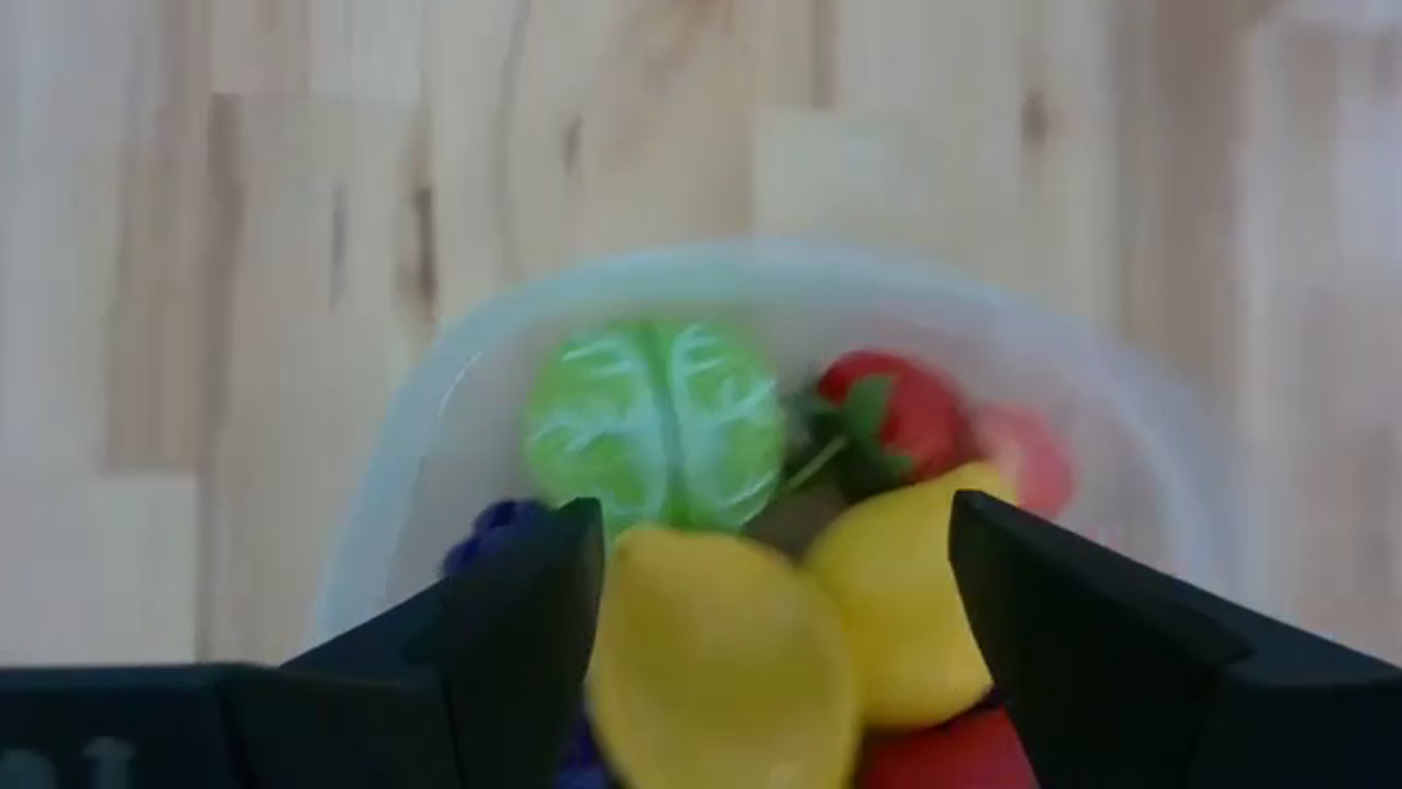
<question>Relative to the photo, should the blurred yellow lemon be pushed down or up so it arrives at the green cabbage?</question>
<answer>up</answer>
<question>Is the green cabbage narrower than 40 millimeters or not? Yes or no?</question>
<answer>no</answer>
